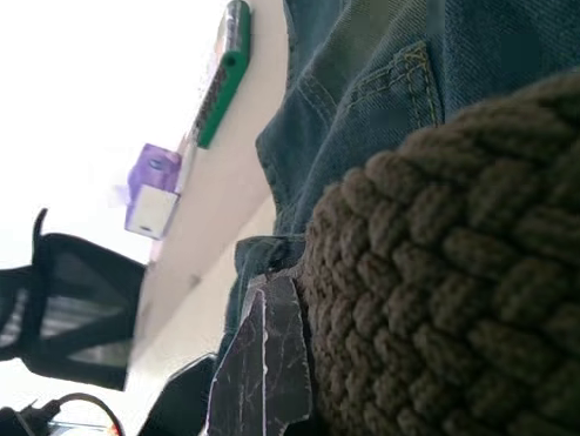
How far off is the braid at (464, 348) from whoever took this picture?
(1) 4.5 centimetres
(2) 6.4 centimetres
2
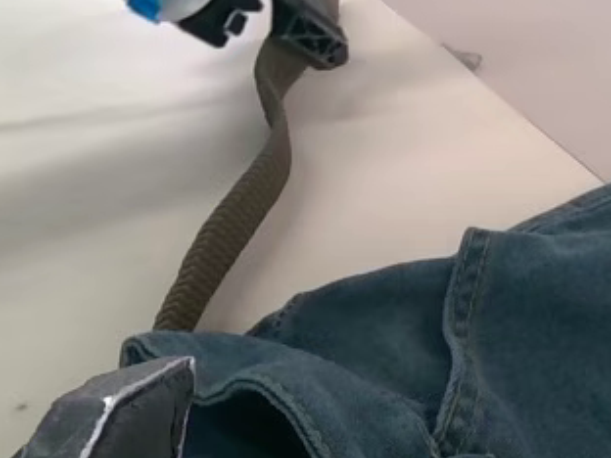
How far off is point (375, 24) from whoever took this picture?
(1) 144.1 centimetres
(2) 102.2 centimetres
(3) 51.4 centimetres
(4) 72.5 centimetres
3
